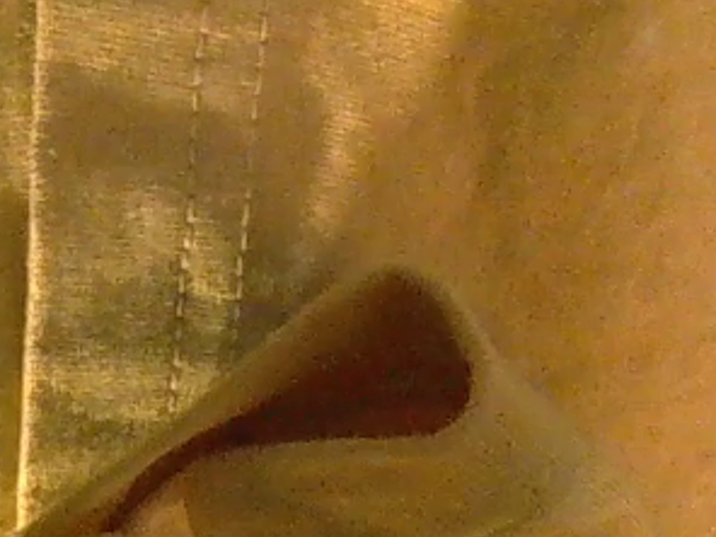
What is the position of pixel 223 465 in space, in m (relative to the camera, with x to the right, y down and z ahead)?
(-0.014, 0.020, 0.095)

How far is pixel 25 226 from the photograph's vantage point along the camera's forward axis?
90 mm

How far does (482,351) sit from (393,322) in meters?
0.010

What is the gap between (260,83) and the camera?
9.3 cm

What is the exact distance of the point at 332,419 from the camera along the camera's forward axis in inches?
3.86

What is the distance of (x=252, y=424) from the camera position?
0.313ft

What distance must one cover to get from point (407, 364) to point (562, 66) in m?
0.036

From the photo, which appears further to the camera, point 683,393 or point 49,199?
point 683,393

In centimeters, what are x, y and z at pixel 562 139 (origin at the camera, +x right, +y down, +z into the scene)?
(2.2, -1.4, 10.5)

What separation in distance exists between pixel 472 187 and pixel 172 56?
0.115 feet

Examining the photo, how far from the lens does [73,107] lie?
0.285ft

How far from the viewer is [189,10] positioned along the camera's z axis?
88 millimetres

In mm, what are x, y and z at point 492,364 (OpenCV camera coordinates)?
(14, 10, 99)

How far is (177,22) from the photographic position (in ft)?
0.289

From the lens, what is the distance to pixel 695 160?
0.112m

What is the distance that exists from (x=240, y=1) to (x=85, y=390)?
0.139 ft

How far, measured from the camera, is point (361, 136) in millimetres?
98

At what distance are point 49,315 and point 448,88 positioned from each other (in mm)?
47

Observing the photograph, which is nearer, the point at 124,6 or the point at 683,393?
the point at 124,6
